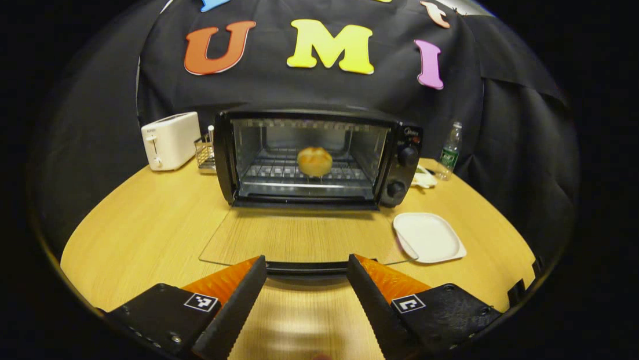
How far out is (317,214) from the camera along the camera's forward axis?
1.049 feet

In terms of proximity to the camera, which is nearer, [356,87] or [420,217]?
[420,217]

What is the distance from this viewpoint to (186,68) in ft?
1.45

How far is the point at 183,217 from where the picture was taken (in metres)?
0.26

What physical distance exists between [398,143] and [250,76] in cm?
56.4

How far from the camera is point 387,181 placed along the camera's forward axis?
0.30m

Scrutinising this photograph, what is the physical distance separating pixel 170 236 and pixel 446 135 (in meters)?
1.04

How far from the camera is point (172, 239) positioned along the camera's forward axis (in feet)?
0.70

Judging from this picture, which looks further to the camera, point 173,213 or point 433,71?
point 433,71

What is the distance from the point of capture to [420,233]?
28.7 cm

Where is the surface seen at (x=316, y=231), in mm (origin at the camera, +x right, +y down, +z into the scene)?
(-4, 92, 282)

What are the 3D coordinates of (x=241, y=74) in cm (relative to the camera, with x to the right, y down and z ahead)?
(-27.1, -42.5, 51.1)

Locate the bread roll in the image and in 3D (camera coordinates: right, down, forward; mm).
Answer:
(315, 160), at (-7, -39, 331)

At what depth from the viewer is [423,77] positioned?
574 millimetres

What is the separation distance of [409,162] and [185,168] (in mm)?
547

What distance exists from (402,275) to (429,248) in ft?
0.68

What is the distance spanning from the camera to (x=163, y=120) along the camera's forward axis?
0.38 metres

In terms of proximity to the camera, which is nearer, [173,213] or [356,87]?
[173,213]
